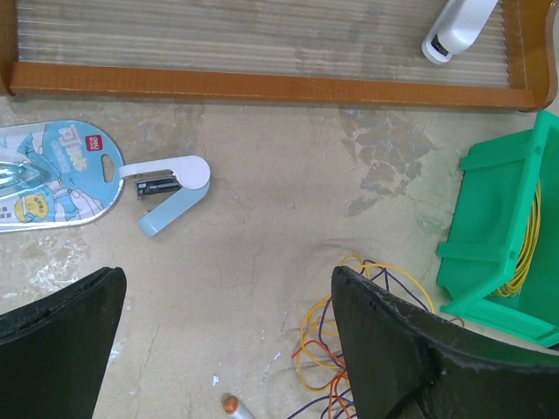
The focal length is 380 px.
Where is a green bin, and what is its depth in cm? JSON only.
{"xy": [553, 309], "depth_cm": 34.3}
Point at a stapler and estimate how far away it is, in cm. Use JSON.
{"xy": [184, 180], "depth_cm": 28.2}
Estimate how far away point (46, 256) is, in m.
0.279
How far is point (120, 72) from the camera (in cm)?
27.9
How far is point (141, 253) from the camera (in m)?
0.297
